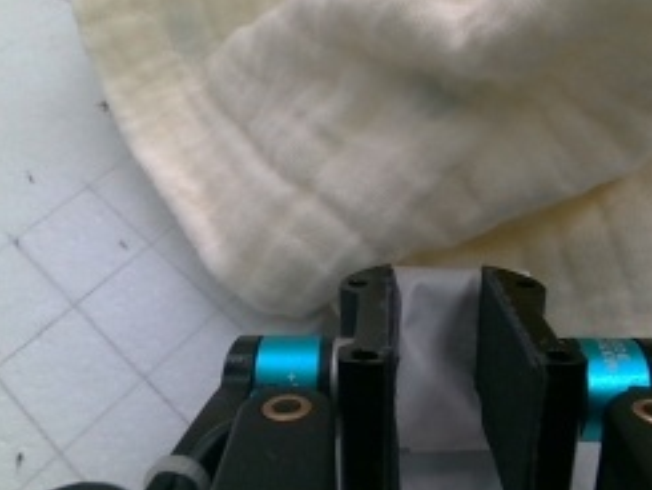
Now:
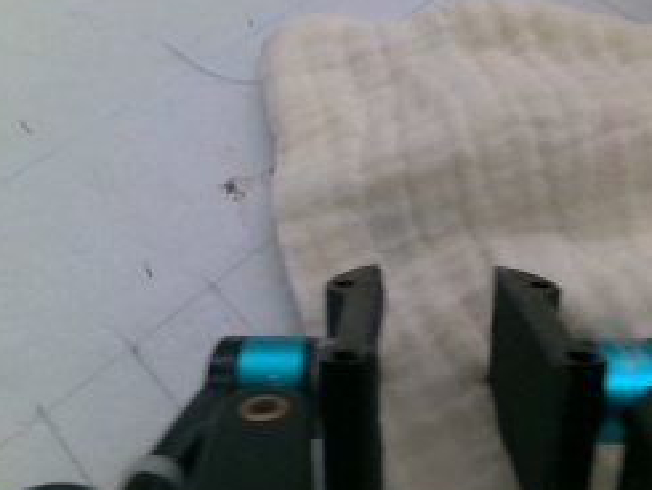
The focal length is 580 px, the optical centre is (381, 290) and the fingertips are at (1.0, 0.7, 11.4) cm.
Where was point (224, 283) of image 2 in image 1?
[100, 183]
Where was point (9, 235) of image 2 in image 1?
out of view
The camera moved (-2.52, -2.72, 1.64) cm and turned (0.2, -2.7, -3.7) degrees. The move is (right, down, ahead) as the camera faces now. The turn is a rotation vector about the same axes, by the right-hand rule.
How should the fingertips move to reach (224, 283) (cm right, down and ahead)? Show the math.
Same point in image 1: (100, 183)
Lens distortion: small
Without the rotation = (100, 183) rotated by (-0.2, 2.7, 3.7) degrees = (140, 171)
Disparity in y = 171 - 283 = -112 px
Pixels from centre = 171 - 290 = -119 px
Depth = (focal length × move down - pixels from centre × move ahead) / disparity = (580 × (-2.72) - (-119) × 1.64) / (-112) = (-1577.6 - (-195.16)) / (-112) = -1382.44 / (-112) = 12.3 cm
Right of the camera = (x - centre x) × depth / focal length = (224 - 381) × 12.3 / 580 = -3.3 cm
Down from the camera = (y - centre y) × depth / focal length = (283 - 290) × 12.3 / 580 = -0.1 cm
From the fingertips = (right, down, depth) - fingertips = (-3.3, -0.1, 12.3) - (1.0, 0.7, 11.4) = (-4.3, -0.8, 0.9) cm
Between the fingers? maybe
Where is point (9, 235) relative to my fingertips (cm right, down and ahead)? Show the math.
Same point in image 1: out of view, so can't triangulate
Depth ≈ 12.9 cm
Right of the camera = (x - centre x) × depth / focal length = (9 - 381) × 12.9 / 580 = -8.3 cm
Down from the camera = (y - centre y) × depth / focal length = (235 - 290) × 12.9 / 580 = -1.2 cm
From the fingertips = (right, down, depth) - fingertips = (-8.3, -1.2, 12.9) - (1.0, 0.7, 11.4) = (-9.3, -1.9, 1.5) cm
Between the fingers? no
